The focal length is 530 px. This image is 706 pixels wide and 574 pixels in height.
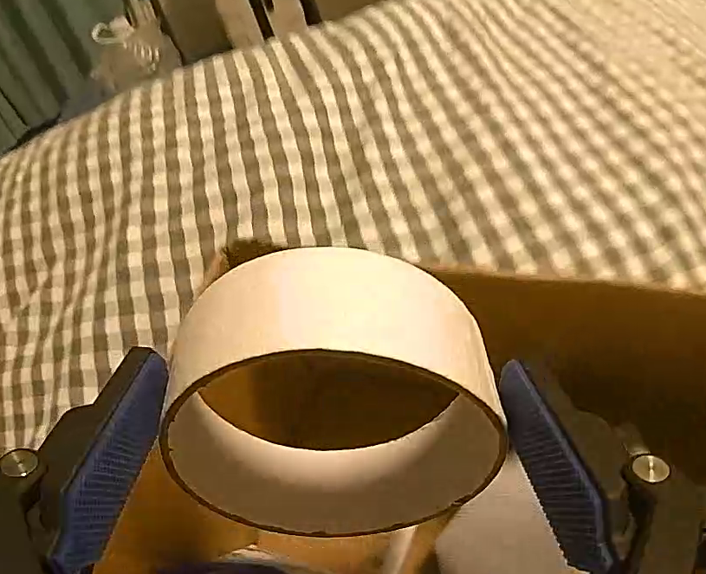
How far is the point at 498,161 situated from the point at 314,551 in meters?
0.245

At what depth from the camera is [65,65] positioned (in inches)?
73.83

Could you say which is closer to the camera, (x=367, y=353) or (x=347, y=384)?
(x=367, y=353)

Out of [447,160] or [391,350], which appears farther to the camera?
[447,160]

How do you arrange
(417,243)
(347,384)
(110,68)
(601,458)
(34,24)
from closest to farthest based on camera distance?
(601,458) → (347,384) → (417,243) → (110,68) → (34,24)

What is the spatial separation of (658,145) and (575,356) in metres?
0.211

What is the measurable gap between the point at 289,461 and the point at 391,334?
0.248ft

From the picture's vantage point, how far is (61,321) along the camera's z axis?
0.310 m

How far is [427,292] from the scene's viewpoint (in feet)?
0.363

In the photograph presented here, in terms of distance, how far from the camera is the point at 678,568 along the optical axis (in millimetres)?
57

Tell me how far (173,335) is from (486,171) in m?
0.211

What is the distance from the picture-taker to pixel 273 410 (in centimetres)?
23.3

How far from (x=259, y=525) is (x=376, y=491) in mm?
35

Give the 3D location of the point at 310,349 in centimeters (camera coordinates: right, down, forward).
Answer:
(-0.7, 1.1, 9.2)

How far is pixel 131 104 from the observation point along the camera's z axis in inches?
15.50

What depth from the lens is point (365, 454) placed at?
15.6cm

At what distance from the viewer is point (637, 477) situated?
7.4 centimetres

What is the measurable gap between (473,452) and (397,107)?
288mm

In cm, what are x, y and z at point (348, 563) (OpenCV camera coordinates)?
(-0.1, 12.0, 21.0)

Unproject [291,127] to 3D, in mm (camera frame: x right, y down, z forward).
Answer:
(-43, -110, 357)

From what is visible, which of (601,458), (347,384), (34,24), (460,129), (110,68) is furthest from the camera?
(34,24)

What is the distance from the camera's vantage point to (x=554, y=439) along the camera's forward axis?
8.7 centimetres

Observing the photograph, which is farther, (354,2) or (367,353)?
(354,2)
